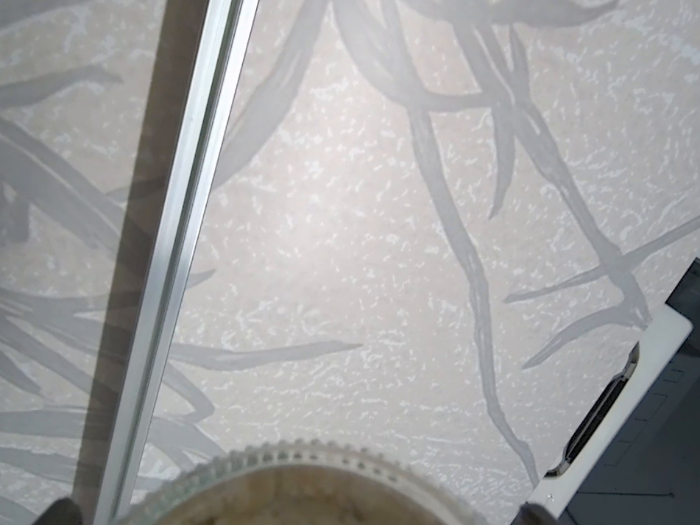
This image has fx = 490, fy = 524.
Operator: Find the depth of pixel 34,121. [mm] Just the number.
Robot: 320
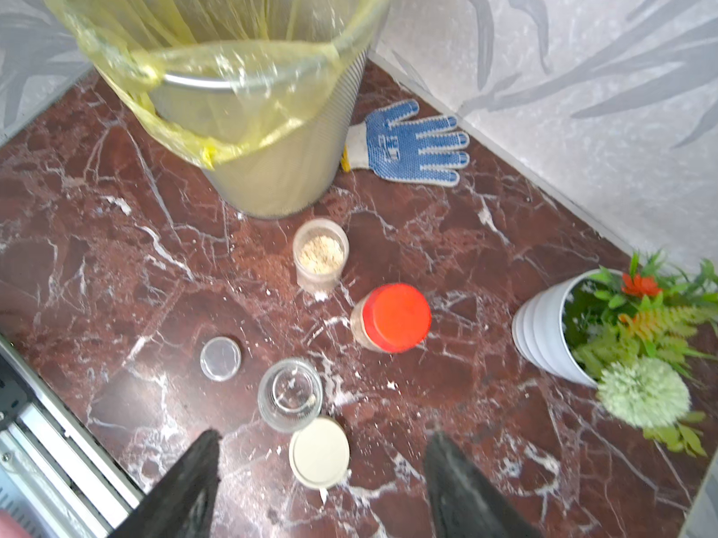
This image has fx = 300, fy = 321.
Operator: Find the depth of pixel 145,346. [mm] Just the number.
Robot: 397
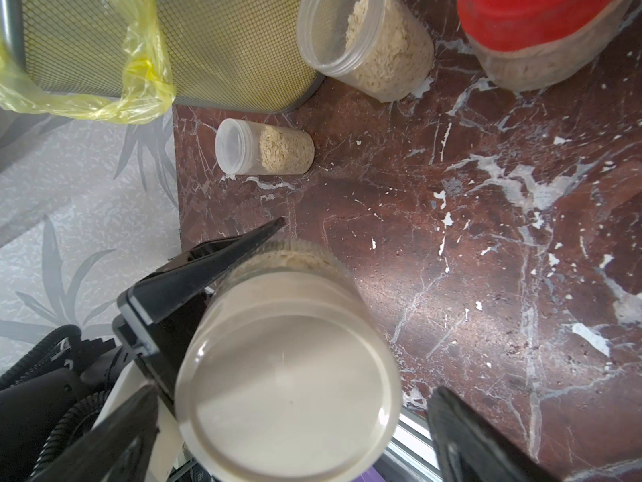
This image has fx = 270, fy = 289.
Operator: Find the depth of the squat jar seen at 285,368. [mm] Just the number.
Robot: 93
